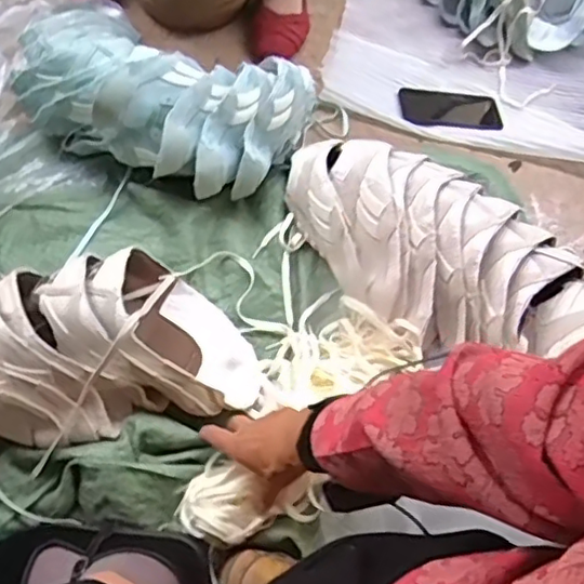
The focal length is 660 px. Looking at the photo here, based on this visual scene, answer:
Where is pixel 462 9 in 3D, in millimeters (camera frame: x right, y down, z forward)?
(296, -493, 1139)

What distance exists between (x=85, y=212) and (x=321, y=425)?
19.26 inches

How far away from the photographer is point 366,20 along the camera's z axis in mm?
1136

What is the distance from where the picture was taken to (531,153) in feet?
3.34

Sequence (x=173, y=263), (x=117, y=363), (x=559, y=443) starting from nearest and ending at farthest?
(x=559, y=443), (x=117, y=363), (x=173, y=263)

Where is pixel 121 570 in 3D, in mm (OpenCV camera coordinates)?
(-156, 254, 606)

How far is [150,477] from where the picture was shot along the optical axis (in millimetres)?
690

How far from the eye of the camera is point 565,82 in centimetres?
112.9

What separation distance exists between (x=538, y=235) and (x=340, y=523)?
15.50 inches

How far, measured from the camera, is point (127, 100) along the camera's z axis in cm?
75.5

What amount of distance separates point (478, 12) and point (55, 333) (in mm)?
861

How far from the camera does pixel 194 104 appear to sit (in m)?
0.80

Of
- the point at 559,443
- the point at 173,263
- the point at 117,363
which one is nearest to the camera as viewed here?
the point at 559,443

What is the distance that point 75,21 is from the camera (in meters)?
0.87

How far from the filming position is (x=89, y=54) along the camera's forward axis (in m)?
0.82

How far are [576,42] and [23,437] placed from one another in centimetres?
107.8

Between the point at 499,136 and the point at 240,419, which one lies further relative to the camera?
the point at 499,136

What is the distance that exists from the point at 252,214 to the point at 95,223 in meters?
0.20

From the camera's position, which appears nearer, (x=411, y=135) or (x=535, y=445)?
(x=535, y=445)

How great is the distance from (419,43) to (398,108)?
0.579ft

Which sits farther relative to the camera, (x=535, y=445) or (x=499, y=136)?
(x=499, y=136)

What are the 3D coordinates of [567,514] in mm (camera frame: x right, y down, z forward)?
(125, 101, 314)

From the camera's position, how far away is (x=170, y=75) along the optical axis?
2.628 feet
